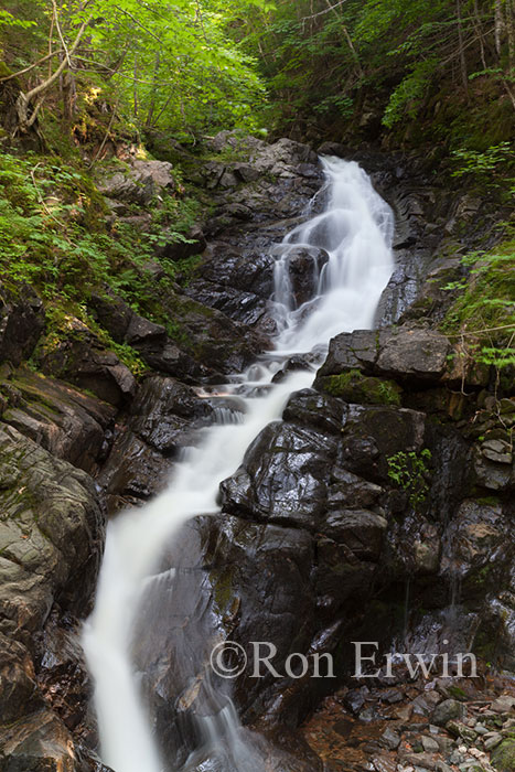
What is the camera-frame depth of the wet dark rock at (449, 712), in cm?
385.3
